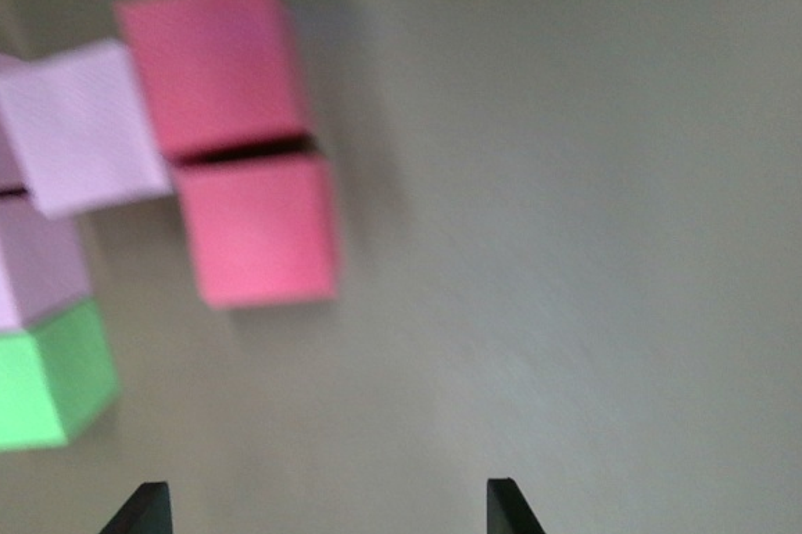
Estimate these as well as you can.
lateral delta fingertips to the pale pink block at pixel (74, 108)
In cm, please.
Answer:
About 10.8 centimetres to the left.
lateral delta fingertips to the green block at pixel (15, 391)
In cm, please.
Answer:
About 16.5 centimetres to the left.
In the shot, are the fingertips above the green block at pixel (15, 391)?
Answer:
No.
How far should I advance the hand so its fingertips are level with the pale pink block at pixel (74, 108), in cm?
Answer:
Roughly 7.1 centimetres.
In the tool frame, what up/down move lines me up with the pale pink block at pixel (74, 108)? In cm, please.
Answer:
Move the gripper 12.7 centimetres up.
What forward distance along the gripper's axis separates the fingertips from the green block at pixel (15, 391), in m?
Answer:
That'd be 0.107 metres.
